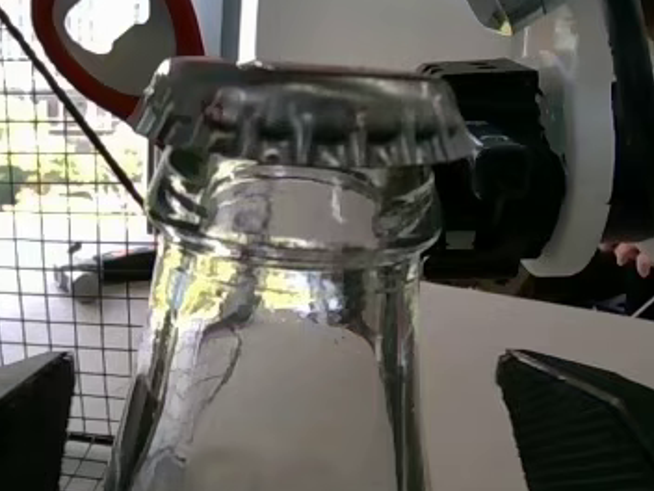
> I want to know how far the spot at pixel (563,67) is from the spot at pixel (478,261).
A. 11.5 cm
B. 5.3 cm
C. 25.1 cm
B
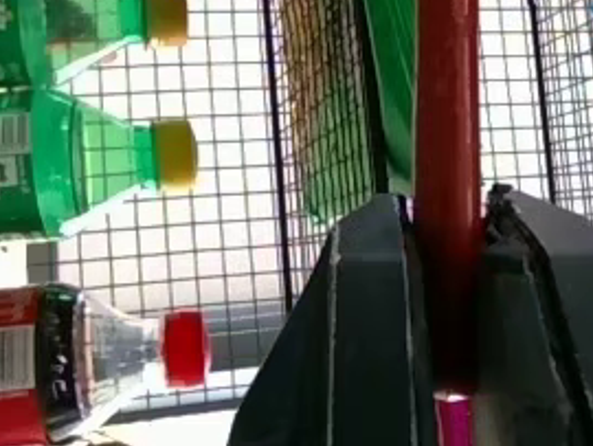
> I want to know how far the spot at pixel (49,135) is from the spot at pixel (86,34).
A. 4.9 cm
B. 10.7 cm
A
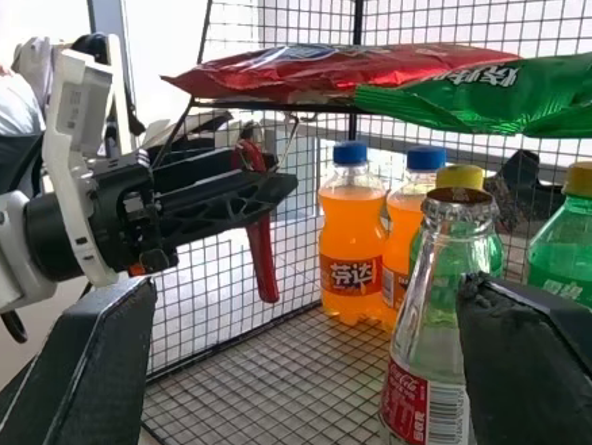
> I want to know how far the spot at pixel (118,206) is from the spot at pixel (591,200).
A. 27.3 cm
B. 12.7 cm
A
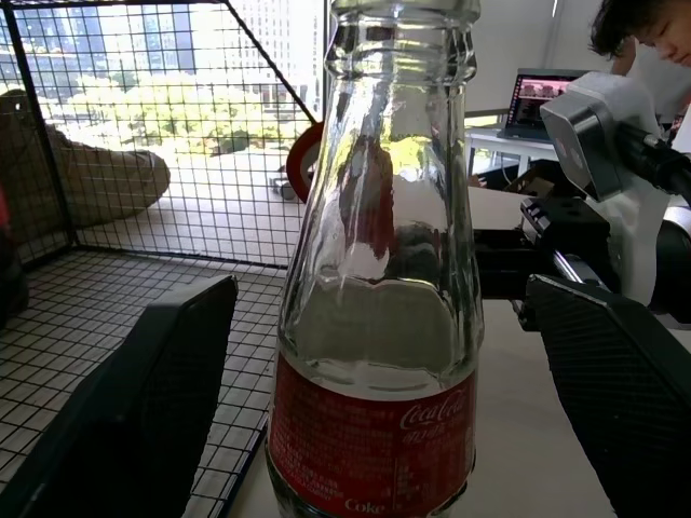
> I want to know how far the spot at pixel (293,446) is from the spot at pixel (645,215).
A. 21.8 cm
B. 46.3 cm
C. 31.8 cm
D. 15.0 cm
D
